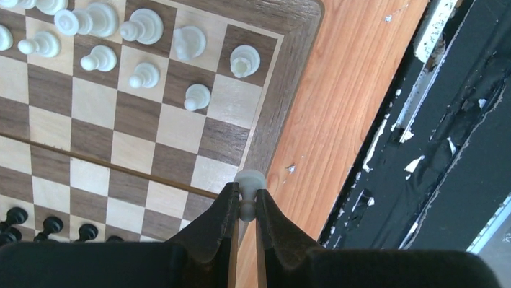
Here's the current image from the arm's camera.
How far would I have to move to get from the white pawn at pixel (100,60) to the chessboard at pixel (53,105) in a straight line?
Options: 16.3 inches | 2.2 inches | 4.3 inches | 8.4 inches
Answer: 2.2 inches
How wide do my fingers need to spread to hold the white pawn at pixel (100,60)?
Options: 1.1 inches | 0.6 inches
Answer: 0.6 inches
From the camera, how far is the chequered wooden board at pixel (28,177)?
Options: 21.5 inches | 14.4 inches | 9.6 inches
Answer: 9.6 inches
